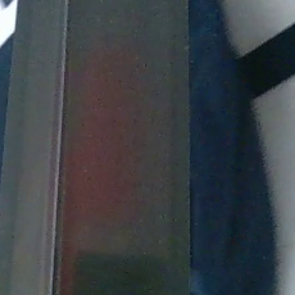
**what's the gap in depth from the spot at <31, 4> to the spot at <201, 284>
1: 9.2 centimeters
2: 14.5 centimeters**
2: 14.5 centimeters

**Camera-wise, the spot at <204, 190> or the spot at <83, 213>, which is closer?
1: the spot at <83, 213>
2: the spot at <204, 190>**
1: the spot at <83, 213>

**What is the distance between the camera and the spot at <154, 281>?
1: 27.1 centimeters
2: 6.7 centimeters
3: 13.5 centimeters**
2: 6.7 centimeters

